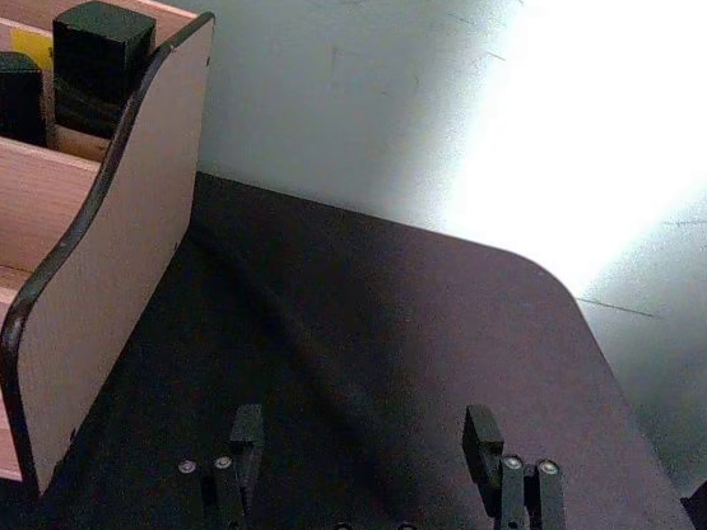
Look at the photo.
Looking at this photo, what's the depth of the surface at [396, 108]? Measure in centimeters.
37.7 cm
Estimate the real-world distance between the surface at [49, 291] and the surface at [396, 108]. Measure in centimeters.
29.0 cm
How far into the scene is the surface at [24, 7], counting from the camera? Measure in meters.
0.249 m
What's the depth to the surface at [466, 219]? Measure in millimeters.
436 mm
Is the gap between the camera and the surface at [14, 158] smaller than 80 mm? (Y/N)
N
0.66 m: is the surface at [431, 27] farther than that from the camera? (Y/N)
N
